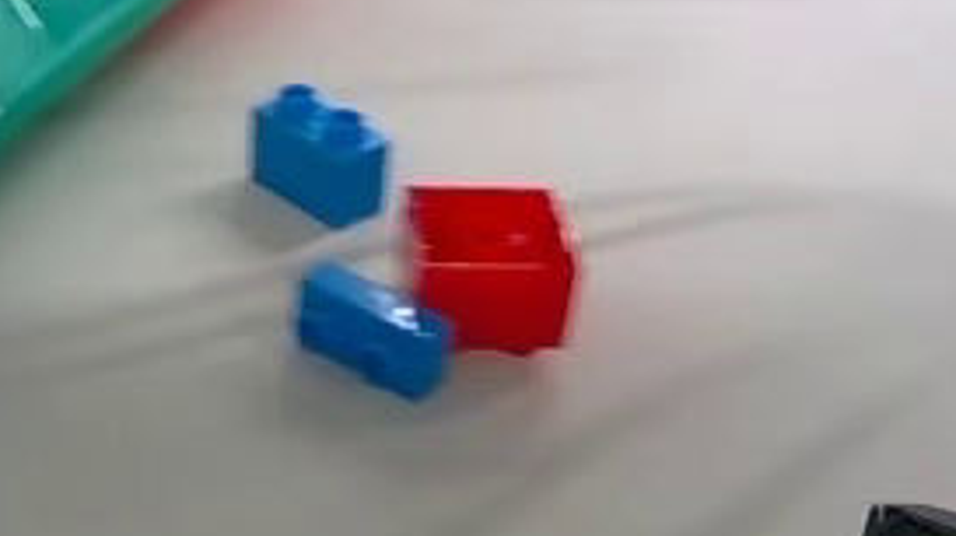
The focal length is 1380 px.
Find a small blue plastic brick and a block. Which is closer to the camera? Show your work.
Small blue plastic brick: at (320, 152), depth ≈ 30.8 cm
Block: at (492, 253), depth ≈ 27.9 cm
Comparison: 27.9 < 30.8
Closer: block
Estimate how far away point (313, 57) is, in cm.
37.8
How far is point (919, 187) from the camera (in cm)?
33.5
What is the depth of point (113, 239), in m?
0.31
